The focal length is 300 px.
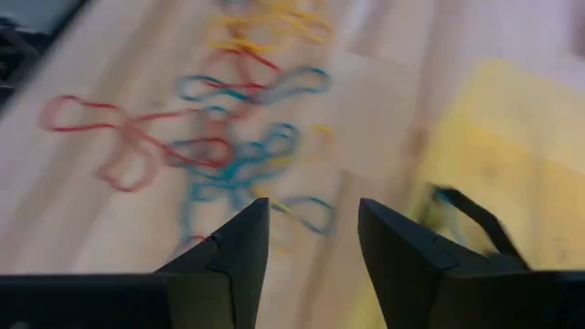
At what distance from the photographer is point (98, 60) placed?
304 mm

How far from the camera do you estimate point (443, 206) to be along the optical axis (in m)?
0.254

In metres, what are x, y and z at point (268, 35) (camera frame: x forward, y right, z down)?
(0.319, -0.024, -0.137)

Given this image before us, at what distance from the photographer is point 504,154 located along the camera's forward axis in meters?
0.274

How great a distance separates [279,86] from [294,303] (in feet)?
0.644

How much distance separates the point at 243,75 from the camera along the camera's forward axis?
299 mm

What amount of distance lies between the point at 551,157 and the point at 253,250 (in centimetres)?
32.1

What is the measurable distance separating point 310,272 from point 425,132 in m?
0.167

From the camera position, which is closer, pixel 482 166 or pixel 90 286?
pixel 90 286

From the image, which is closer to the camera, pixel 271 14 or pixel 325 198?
pixel 325 198

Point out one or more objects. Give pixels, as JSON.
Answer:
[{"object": "bands", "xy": [228, 151]}]

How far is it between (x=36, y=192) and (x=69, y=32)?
0.583 ft

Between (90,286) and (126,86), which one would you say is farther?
(126,86)

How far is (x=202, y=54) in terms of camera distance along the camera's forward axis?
30.8 cm

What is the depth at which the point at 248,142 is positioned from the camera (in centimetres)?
27.3

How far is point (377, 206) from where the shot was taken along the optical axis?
0.326 feet

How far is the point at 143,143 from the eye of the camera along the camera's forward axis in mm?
271

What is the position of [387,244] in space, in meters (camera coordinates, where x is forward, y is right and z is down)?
(0.083, 0.027, 0.023)
